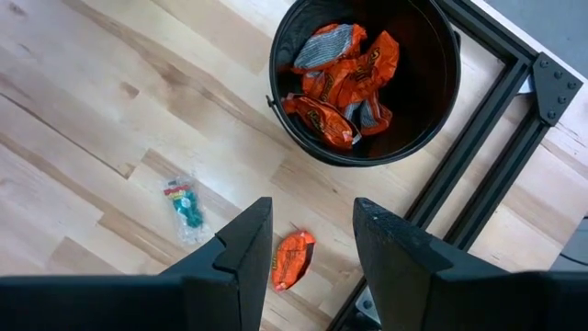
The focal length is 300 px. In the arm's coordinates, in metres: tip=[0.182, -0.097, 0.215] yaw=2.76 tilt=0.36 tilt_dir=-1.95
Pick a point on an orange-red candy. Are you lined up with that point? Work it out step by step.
Orange-red candy: pixel (292, 256)
Spot straight below the gripper: (301, 180)
Offset right in the image: about -0.009 m
Offset up in the image: about -0.082 m
Image right, in the arm's axes = (cos(yaw), sin(yaw)) = (cos(2.76), sin(2.76)) = (-0.928, 0.372)
Image up, in the arm's axes = (-sin(yaw), cos(yaw)) = (-0.372, -0.928)
Move = offset right * image right + offset up * image up = -0.009 * (-0.928, 0.372) + (-0.082) * (-0.372, -0.928) = (0.039, 0.073) m
New position = tip + move = (0.182, -0.097) + (0.039, 0.073) = (0.221, -0.024) m
Length of the move = sqrt(0.039^2 + 0.073^2) = 0.083 m
Lined up (within 0.02 m)? 0.083 >= 0.02, so no
